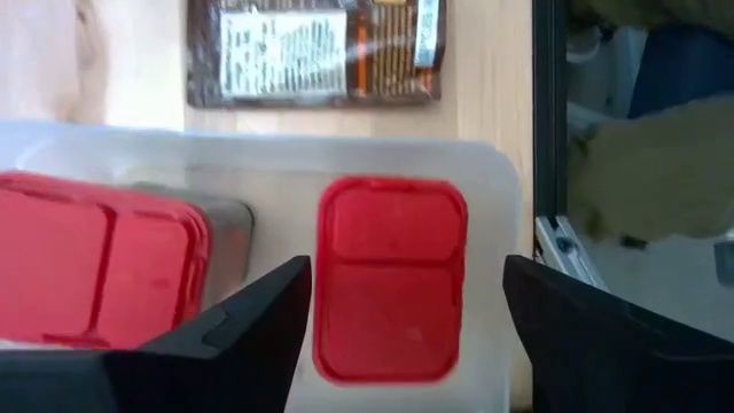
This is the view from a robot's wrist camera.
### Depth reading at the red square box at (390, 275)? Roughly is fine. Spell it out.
eleven centimetres

